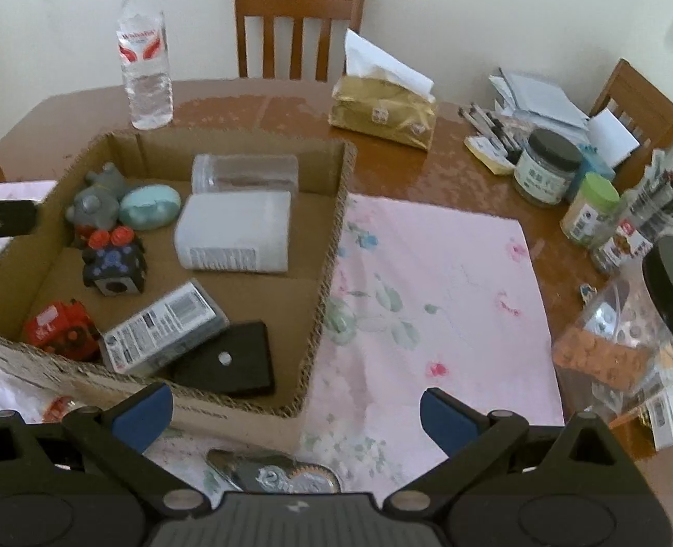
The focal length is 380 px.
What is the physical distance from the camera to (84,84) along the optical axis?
3.620 ft

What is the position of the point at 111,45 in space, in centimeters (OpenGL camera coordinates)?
(-75.4, 82.4, -100.5)

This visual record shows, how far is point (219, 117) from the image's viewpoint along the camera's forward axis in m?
0.479

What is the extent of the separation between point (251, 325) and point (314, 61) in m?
1.073

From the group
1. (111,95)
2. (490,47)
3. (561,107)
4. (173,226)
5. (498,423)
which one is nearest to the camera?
(498,423)

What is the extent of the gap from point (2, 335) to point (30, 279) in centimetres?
5.4

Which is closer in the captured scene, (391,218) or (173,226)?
(173,226)

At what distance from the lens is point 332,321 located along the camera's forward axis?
289mm

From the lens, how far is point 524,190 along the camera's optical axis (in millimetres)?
422

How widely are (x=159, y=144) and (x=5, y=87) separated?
1547mm

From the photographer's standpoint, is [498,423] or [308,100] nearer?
[498,423]

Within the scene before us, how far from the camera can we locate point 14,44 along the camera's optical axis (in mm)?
896

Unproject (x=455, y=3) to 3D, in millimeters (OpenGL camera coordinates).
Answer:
(388, 834, -936)

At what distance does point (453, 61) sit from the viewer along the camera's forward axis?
1091 millimetres

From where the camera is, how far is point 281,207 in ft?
0.914

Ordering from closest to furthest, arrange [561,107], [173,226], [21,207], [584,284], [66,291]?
[21,207] → [66,291] → [173,226] → [584,284] → [561,107]

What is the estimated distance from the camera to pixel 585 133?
0.909 meters

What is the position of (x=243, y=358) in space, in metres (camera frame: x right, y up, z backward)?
(-0.059, -0.054, -0.235)

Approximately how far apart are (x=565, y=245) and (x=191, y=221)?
0.388 meters

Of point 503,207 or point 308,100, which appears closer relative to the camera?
point 503,207

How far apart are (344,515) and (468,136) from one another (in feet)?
1.803

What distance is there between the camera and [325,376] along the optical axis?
0.856 feet

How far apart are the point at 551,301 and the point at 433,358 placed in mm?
150
